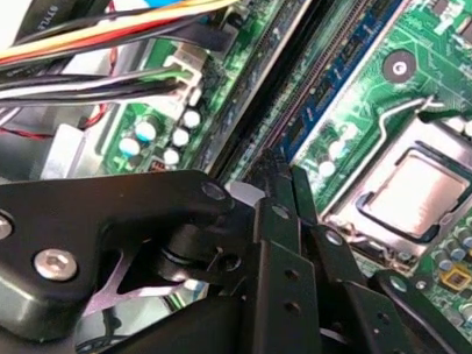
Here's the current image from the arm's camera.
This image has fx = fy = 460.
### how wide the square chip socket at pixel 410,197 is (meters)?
0.056 m

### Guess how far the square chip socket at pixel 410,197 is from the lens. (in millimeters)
187 mm

